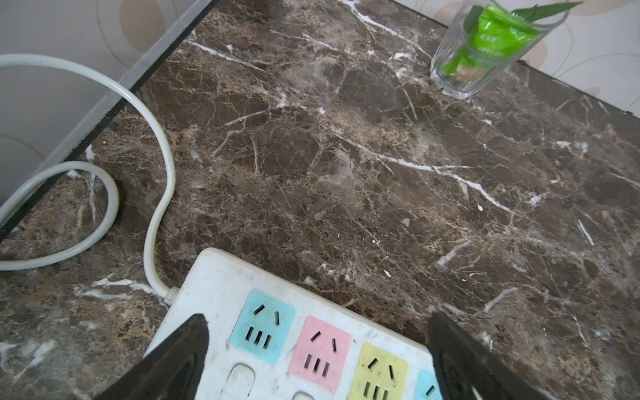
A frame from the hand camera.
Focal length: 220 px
how should the end effector move to reach the power strip, relative to itself
Measure in cm.
Left: 1.7 cm / down: 6.1 cm / forward: 2.9 cm.
